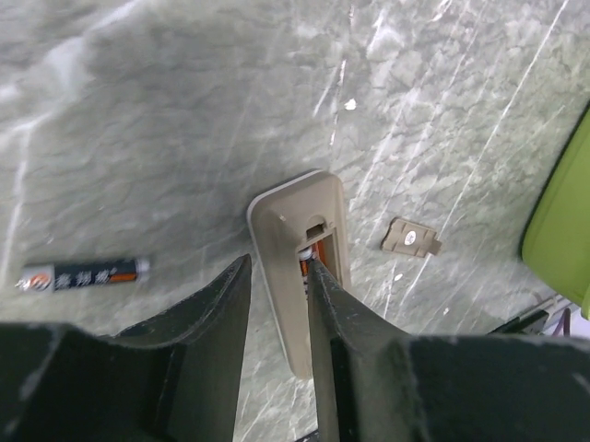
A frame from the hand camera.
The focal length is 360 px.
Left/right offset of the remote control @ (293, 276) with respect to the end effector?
right by 0.6 centimeters
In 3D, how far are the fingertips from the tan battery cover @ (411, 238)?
13.9 centimeters
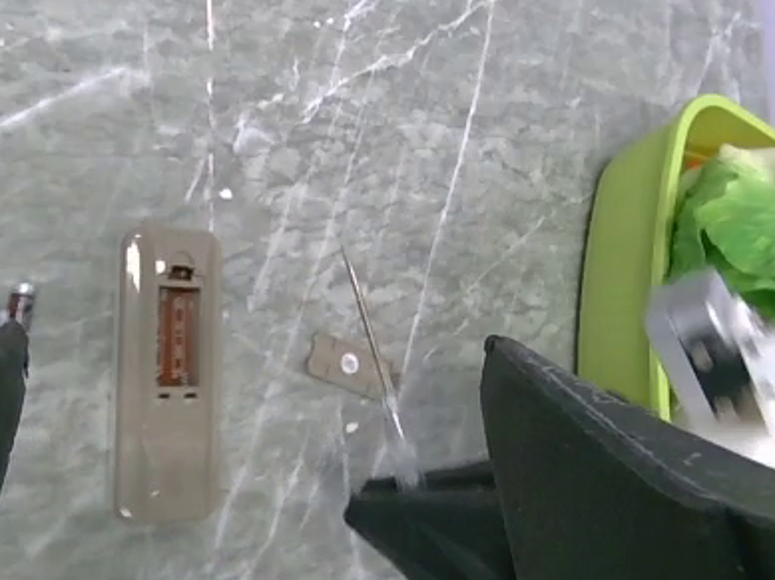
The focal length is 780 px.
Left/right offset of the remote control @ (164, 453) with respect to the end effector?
left by 4.7 centimeters
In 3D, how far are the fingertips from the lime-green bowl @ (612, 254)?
42.7 centimeters
